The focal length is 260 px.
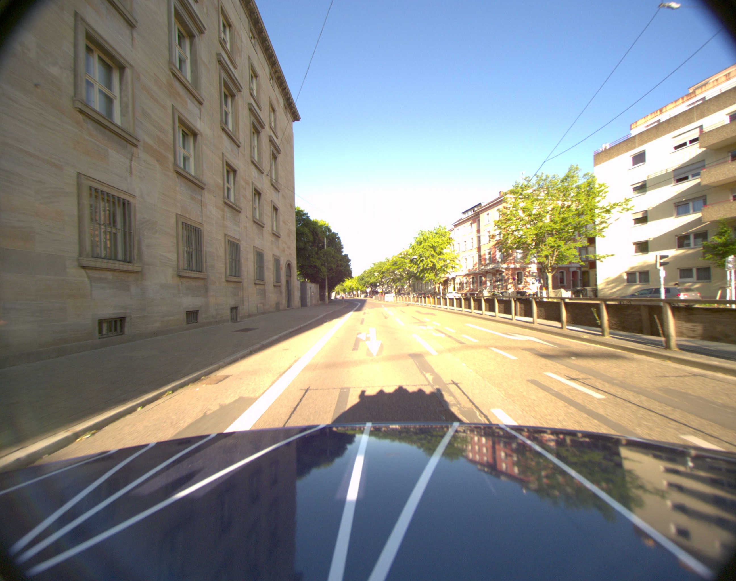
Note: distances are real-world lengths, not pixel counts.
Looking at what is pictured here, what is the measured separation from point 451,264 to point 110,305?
47842 mm

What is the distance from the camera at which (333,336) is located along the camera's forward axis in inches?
403

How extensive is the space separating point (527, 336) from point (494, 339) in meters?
1.06

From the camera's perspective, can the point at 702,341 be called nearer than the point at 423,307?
Yes

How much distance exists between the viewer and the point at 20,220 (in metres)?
5.56

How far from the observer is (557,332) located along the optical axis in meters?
8.24

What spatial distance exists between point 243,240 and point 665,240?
33.9 m

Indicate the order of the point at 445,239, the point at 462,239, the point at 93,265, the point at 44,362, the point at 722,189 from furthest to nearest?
the point at 462,239
the point at 445,239
the point at 722,189
the point at 93,265
the point at 44,362

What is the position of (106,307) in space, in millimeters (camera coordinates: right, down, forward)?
(-7431, 398, 7309)

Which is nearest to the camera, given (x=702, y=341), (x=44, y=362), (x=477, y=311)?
(x=702, y=341)

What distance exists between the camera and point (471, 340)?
8.05 meters

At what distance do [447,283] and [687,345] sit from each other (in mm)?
53766

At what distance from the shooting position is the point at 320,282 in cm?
4270

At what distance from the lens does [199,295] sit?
11.3 metres

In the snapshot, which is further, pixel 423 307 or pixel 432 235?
pixel 432 235

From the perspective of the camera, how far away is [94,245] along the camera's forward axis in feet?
23.9

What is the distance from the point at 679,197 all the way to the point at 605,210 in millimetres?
4555

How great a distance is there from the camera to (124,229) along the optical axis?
25.9 feet

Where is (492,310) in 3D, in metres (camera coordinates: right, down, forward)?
(6.23, 0.86, 13.13)

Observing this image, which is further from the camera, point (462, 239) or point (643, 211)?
point (462, 239)

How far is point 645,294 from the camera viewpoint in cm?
1854

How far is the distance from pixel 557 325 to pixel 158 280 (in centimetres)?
1463

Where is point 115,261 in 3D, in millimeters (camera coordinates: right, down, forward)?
(-7519, -936, 7671)
